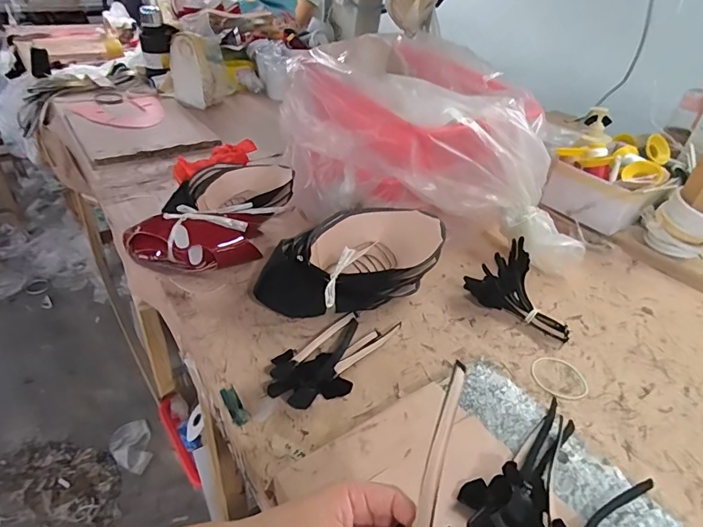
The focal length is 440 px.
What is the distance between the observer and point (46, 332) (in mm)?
1527

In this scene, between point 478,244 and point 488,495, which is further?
point 478,244

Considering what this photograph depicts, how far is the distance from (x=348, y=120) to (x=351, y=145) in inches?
2.04

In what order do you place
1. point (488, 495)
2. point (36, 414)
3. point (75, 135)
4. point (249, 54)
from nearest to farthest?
1. point (488, 495)
2. point (75, 135)
3. point (36, 414)
4. point (249, 54)

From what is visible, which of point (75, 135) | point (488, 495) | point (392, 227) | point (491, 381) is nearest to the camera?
point (488, 495)

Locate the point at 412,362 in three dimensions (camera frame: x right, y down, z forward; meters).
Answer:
(0.082, 0.133, 0.590)

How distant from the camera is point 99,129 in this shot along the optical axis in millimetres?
1131

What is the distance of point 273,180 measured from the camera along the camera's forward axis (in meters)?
0.820

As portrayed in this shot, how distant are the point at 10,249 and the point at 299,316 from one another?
1734 millimetres

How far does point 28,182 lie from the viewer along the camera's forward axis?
7.388ft

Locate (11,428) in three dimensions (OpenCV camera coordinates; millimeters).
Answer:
(-952, 461, 1231)

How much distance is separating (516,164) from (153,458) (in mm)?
1168

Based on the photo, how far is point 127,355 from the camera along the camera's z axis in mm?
1472

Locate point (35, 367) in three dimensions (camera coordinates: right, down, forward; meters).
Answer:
(-1.020, 0.335, 1.421)

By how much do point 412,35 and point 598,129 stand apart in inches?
18.74

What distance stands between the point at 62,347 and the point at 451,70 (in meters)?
1.490

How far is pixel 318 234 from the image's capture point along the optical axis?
69.3 centimetres

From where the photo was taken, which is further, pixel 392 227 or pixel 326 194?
pixel 326 194

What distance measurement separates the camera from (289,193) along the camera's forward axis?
0.782m

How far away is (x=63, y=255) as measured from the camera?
5.926 feet

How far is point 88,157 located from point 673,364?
1.191 meters

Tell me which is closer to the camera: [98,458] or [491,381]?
[491,381]

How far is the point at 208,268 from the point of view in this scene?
0.708m
